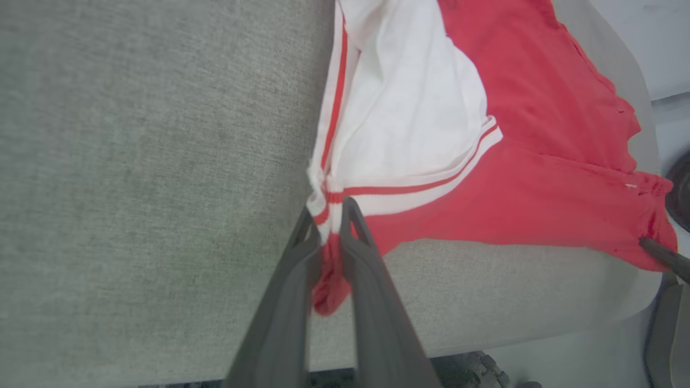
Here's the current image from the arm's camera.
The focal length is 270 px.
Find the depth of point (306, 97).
Roughly 13.9 centimeters.
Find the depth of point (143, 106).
Roughly 10.7 centimeters.
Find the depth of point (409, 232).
Roughly 15.1 centimeters.
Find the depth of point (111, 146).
Roughly 10.3 centimeters.
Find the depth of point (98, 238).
Roughly 10.1 centimeters.
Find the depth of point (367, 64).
Roughly 12.3 centimeters.
